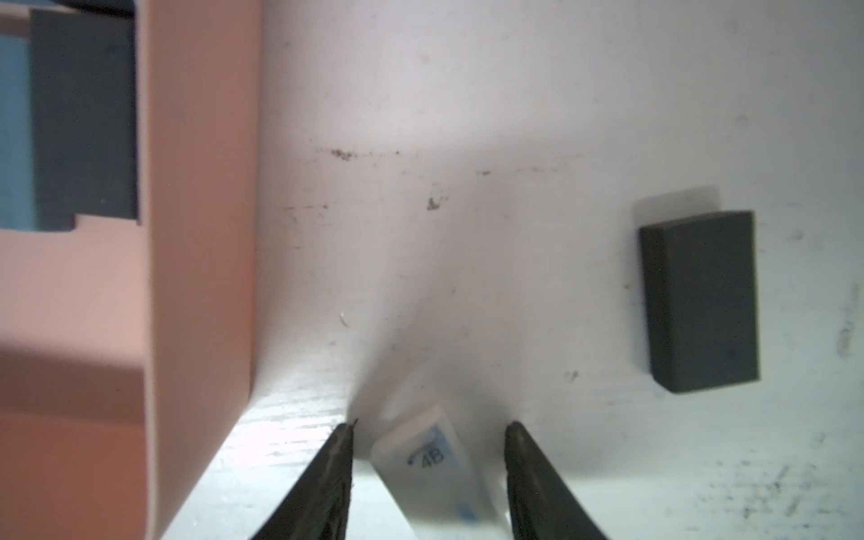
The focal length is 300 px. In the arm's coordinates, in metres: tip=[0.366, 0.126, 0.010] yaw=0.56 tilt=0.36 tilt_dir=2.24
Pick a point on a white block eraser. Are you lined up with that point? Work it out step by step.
White block eraser: at (428, 468)
Spot straight below the gripper: (431, 440)
Gap right in the picture ≈ 0.000 m
Gap up in the picture ≈ -0.004 m
Picture right, in the arm's axes = (cos(yaw), sin(yaw)) = (cos(0.56), sin(0.56)) = (0.847, 0.531)
Picture up, in the arm's axes = (-sin(yaw), cos(yaw)) = (-0.531, 0.847)
Move = gap right × picture right + gap up × picture up = 0.000 × (0.847, 0.531) + (-0.004) × (-0.531, 0.847) = (0.002, -0.003) m
New position = tip + move = (0.366, 0.126) + (0.002, -0.003) = (0.368, 0.123) m
Length of the move = √(0.002² + (-0.003)²) = 0.004 m
Lined up (within 0.02 m)? 0.004 < 0.02, so yes
